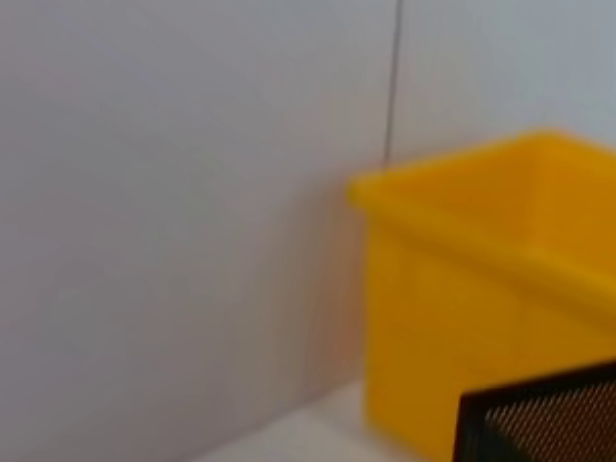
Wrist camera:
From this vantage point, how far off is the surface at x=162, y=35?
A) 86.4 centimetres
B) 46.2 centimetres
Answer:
B
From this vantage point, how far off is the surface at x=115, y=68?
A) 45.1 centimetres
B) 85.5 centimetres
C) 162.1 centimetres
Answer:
A
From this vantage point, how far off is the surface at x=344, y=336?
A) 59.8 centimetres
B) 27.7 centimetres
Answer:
A
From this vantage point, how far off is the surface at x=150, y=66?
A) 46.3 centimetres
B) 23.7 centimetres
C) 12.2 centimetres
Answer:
A
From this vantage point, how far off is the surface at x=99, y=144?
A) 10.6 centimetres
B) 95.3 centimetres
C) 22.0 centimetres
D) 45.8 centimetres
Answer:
D
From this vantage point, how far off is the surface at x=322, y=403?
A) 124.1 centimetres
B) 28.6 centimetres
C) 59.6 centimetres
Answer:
C
